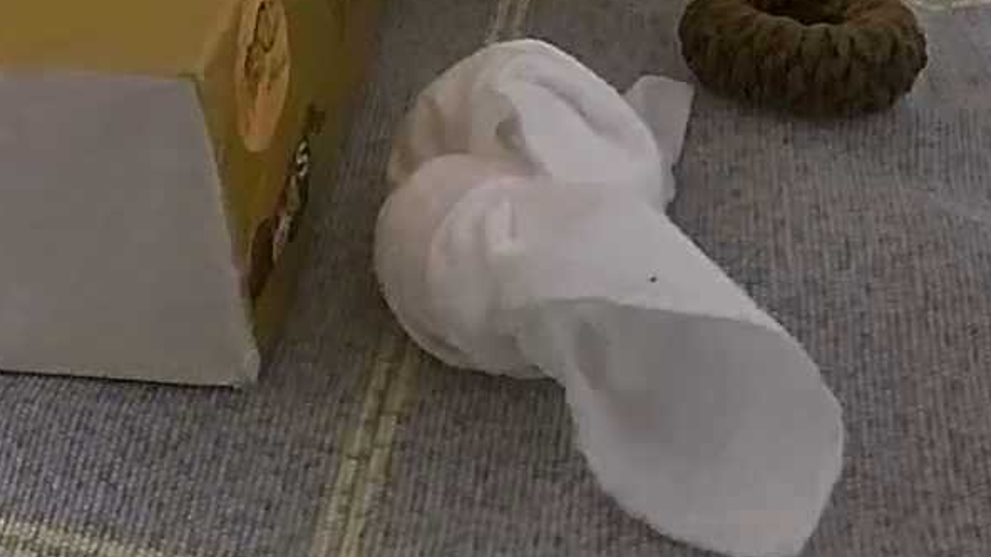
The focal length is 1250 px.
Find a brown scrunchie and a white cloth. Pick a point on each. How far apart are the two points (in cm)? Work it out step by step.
Brown scrunchie: at (787, 40), depth ≈ 20.1 cm
White cloth: at (526, 251), depth ≈ 15.2 cm
Offset across the image ≈ 5.7 cm
Depth offset = 20.1 - 15.2 = 4.9 cm
Total distance = √(offset across the image² + depth offset²) = √(5.7² + 4.9²) = 7.5 cm
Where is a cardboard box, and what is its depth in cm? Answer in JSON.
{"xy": [24, 92], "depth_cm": 14.1}
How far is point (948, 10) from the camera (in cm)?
24.4
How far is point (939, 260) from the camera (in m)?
0.192
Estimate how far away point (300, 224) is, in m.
0.190
